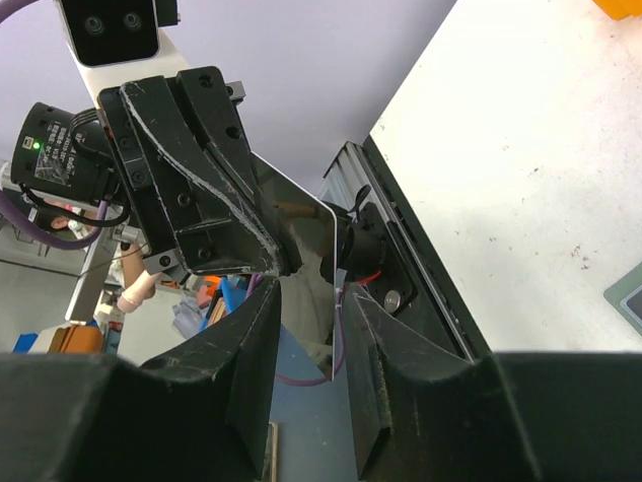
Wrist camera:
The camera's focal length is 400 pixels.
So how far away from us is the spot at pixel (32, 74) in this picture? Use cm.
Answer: 58.7 centimetres.
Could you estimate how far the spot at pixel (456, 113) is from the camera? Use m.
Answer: 0.523 metres.
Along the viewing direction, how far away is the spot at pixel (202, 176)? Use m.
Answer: 0.176 metres.
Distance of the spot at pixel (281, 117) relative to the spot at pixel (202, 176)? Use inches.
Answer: 23.0 inches.
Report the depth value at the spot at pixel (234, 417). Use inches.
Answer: 2.5 inches.
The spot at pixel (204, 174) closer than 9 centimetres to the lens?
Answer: No.
